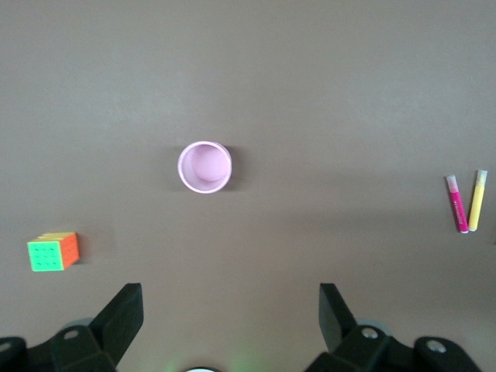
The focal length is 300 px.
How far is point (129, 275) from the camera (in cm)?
64.9
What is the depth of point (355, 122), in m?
0.602
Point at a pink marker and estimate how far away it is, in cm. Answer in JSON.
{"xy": [456, 203], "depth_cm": 62.6}
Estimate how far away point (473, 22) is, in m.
0.571
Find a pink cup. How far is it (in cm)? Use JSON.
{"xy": [205, 167], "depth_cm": 60.5}
